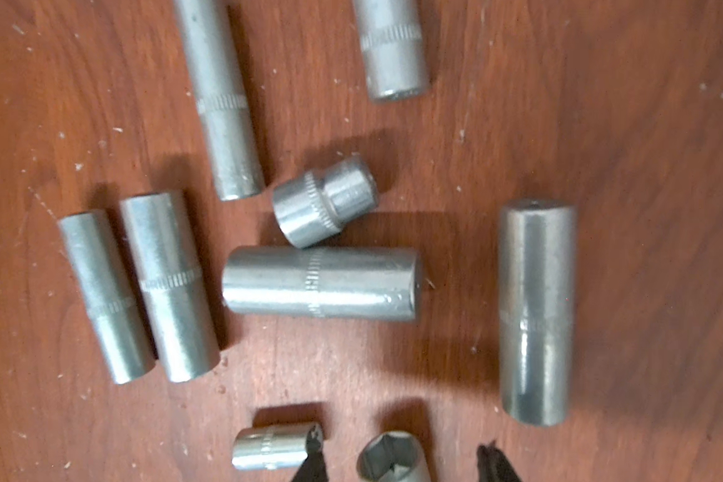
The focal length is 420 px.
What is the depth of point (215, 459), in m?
0.133
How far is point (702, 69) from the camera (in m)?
0.088
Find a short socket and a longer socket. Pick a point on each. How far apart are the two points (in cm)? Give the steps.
Short socket: at (393, 467), depth ≈ 10.7 cm
Longer socket: at (167, 268), depth ≈ 10.8 cm
Offset across the image ≈ 7.4 cm
Depth offset = 10.8 - 10.7 = 0.1 cm
Straight-line distance = sqrt(offset across the image^2 + depth offset^2) = sqrt(7.4^2 + 0.1^2) = 7.4 cm
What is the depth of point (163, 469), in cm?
13.7
